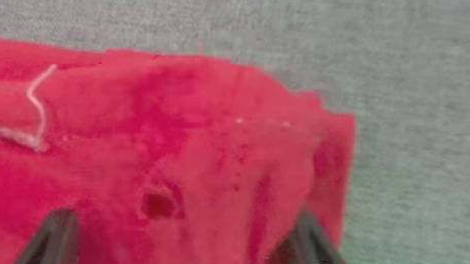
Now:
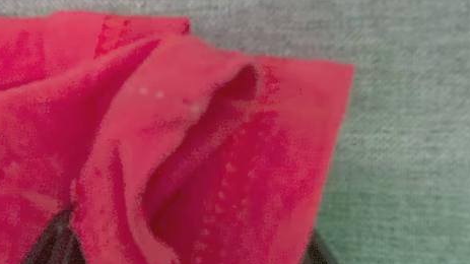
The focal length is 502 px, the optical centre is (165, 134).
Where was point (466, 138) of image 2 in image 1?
[429, 202]
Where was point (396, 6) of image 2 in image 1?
[383, 93]
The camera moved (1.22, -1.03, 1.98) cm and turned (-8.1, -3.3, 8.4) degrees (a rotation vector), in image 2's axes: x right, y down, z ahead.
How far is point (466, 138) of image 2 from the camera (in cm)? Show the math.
In image 1: (429, 202)
Lens distortion: small
Without the rotation = (429, 202) rotated by (8.1, 3.3, -8.4) degrees = (468, 89)
Shift in y = 89 − 138 = -49 px
Pixels from centre = 89 − 134 = -45 px
Depth = (focal length × move down − pixels from centre × move ahead) ÷ shift = (502 × (-1.03) − (-45) × 1.98) ÷ (-49) = (-517.06 − (-89.1)) ÷ (-49) = -427.96 ÷ (-49) = 8.7 cm
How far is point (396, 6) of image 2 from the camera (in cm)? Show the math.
In image 1: (383, 93)
Lens distortion: small
Without the rotation = (383, 93) rotated by (8.1, 3.3, -8.4) degrees = (410, -17)
Shift in y = -17 − 6 = -23 px
Pixels from centre = -17 − 134 = -151 px
Depth = (focal length × move down − pixels from centre × move ahead) ÷ shift = (502 × (-1.03) − (-151) × 1.98) ÷ (-23) = (-517.06 − (-298.98)) ÷ (-23) = -218.08 ÷ (-23) = 9.5 cm
